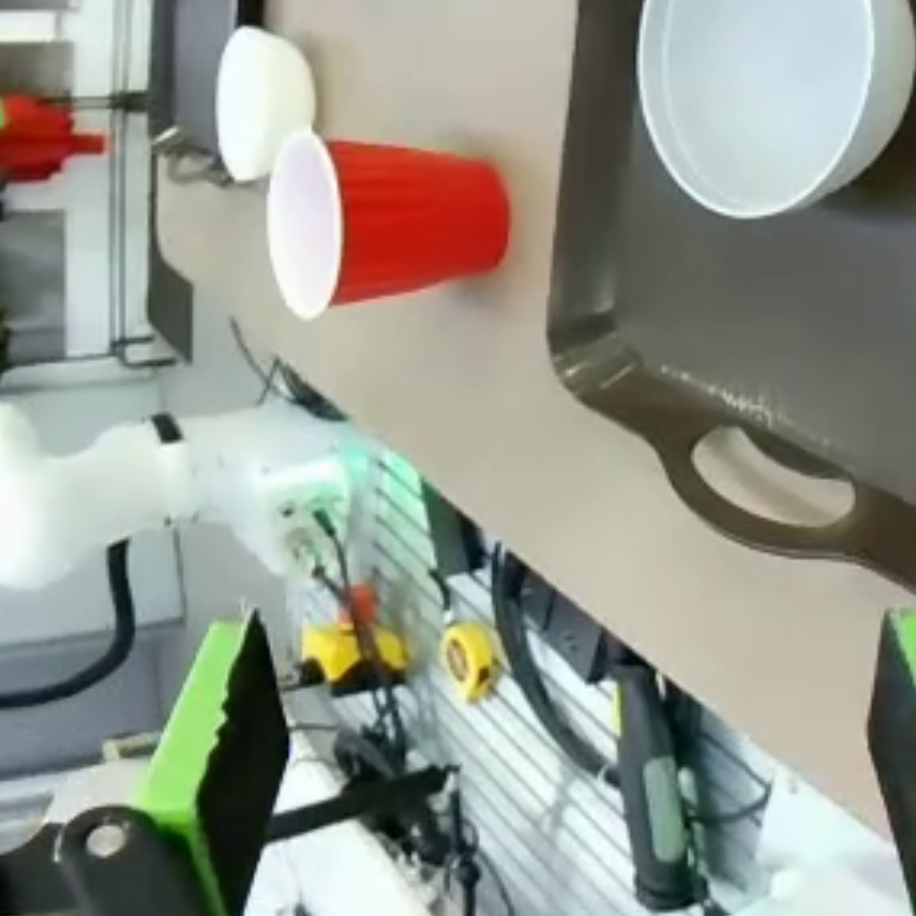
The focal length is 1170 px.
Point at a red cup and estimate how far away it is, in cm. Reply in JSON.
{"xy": [368, 223], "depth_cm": 56.8}
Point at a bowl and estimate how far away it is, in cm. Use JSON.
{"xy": [776, 40], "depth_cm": 42.4}
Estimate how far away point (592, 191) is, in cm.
52.8
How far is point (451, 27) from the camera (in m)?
0.664
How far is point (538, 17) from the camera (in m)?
0.587
